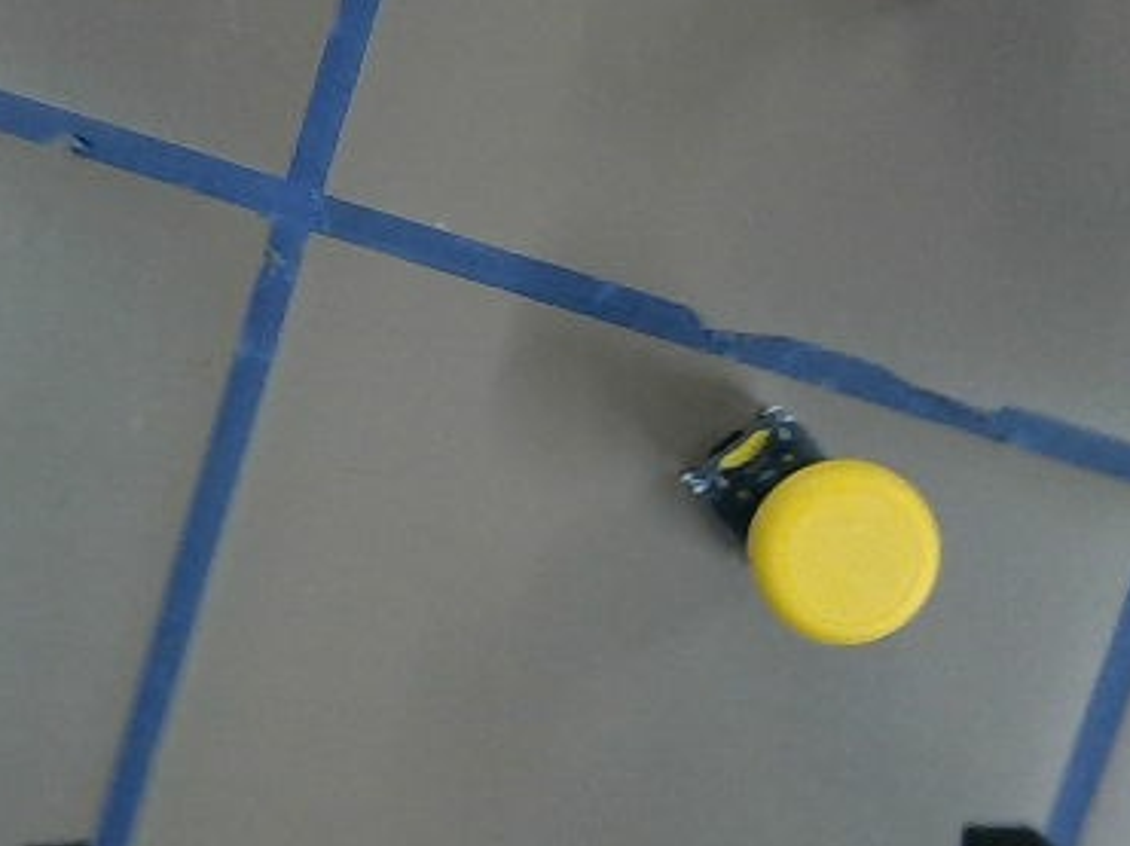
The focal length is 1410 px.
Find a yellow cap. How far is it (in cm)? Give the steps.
Pixel: (844, 542)
Edge pixels: (749, 551), (939, 551)
Size in pixels = 939 - 749 = 190 px
True size ~ 3.8 cm
Depth = focal length * true size / size in pixels = 1410 * 3.8 / 190 = 28.2 cm
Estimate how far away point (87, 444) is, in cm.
36.3
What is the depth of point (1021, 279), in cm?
35.6
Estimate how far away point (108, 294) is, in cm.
35.9
